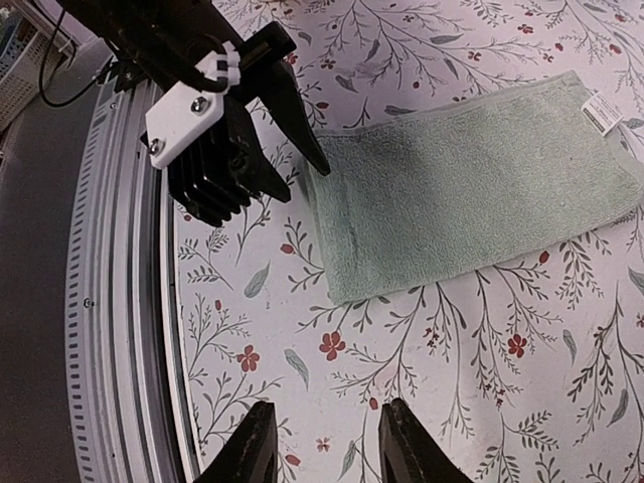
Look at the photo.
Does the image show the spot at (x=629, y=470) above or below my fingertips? below
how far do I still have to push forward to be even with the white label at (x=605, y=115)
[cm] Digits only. 16.8
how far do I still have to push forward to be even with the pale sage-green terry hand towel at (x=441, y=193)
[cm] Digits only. 16.3
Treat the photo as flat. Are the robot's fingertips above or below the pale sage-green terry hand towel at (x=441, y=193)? below
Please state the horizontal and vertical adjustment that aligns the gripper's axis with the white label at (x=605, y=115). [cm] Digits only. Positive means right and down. (23.5, -9.3)
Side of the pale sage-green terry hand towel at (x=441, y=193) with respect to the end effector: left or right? right
